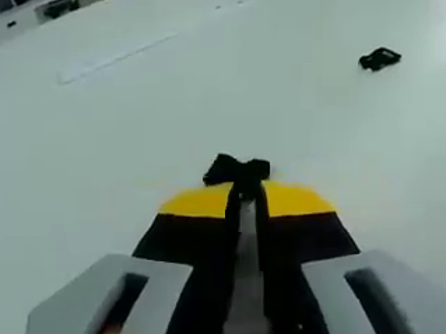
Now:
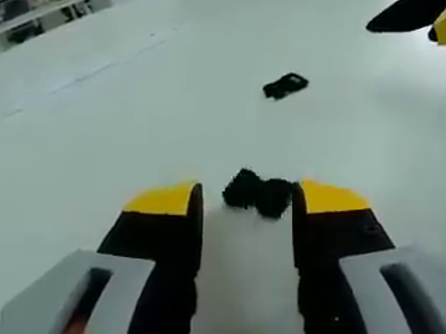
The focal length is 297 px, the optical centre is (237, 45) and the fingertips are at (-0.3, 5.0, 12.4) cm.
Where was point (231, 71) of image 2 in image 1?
[304, 49]
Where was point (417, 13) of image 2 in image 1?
out of view
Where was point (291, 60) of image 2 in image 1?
[368, 36]
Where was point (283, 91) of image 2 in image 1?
[378, 64]
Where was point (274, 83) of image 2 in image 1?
[368, 56]
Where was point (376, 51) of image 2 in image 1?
out of view
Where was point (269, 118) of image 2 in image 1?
[361, 92]
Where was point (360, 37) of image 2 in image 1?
[431, 20]
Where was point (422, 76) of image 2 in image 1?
out of view
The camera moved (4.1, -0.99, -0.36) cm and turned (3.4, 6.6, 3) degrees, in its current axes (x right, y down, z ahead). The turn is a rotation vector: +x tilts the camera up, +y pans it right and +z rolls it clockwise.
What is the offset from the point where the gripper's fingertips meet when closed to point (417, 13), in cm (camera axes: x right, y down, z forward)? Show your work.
Same point in image 1: out of view, so can't triangulate
Estimated depth ~ 18.3 cm
Right of the camera ~ 12.8 cm
Down from the camera ~ -2.3 cm
From the fingertips = (right, down, depth) - fingertips = (12.8, -2.3, 18.3) - (-0.3, 5.0, 12.4) = (13.1, -7.3, 5.9) cm
Between the fingers? no
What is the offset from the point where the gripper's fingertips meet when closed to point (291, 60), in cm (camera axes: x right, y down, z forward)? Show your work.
Same point in image 1: (368, 36)
Lens distortion: too large to triangulate
Estimated depth ~ 25.8 cm
Right of the camera = (x - centre x) * depth / focal length = (291 - 237) * 25.8 / 297 = 4.7 cm
Down from the camera = (y - centre y) * depth / focal length = (60 - 45) * 25.8 / 297 = 1.3 cm
From the fingertips = (right, down, depth) - fingertips = (4.7, 1.3, 25.8) - (-0.3, 5.0, 12.4) = (5.0, -3.7, 13.4) cm
Between the fingers? no
